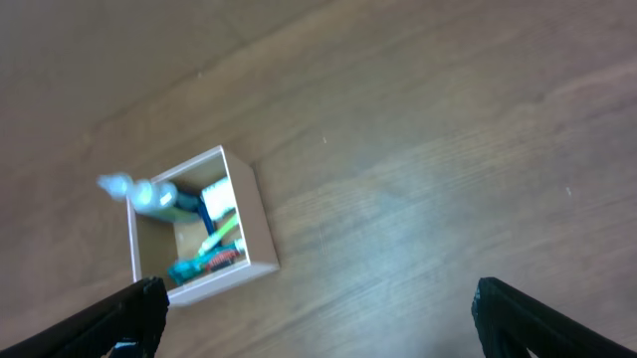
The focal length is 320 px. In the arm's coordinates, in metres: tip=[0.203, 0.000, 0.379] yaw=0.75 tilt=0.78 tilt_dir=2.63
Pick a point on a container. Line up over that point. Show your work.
Container: at (261, 234)
Spot straight below the gripper: (396, 283)
Error right in the image: about -0.196 m
Error up in the image: about 0.072 m
Image right, in the arm's axes = (cos(yaw), sin(yaw)) = (cos(0.75), sin(0.75)) = (0.732, 0.682)
Image up, in the arm's axes = (-sin(yaw), cos(yaw)) = (-0.682, 0.732)
Move = error right * image right + error up * image up = -0.196 * (0.732, 0.682) + 0.072 * (-0.682, 0.732) = (-0.193, -0.081) m
Target = tip + move = (0.203, 0.000) + (-0.193, -0.081) = (0.010, -0.081) m
Length of the move = sqrt((-0.193)^2 + (-0.081)^2) = 0.209 m
Lined up already (within 0.02 m)? 0.209 >= 0.02, so no
